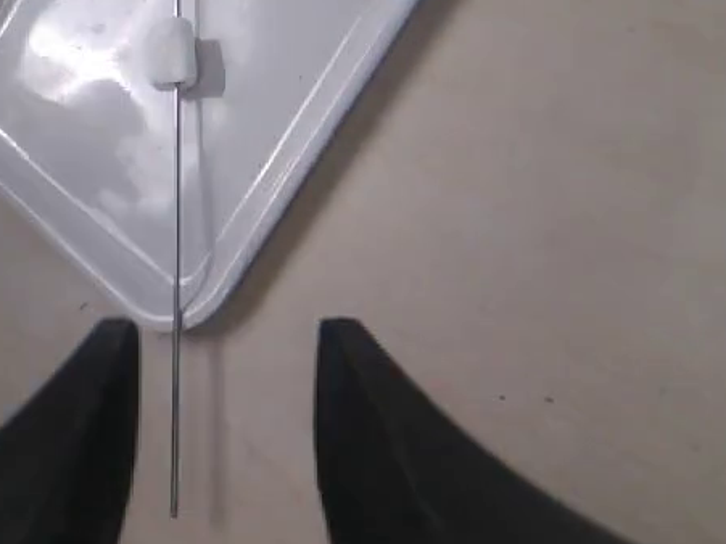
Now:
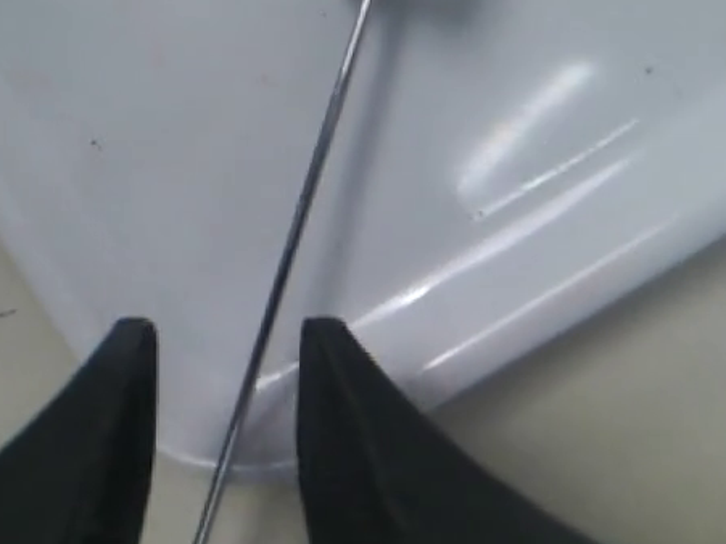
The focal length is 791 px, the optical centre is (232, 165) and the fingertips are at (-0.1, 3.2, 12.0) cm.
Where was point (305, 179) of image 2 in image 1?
[175, 180]
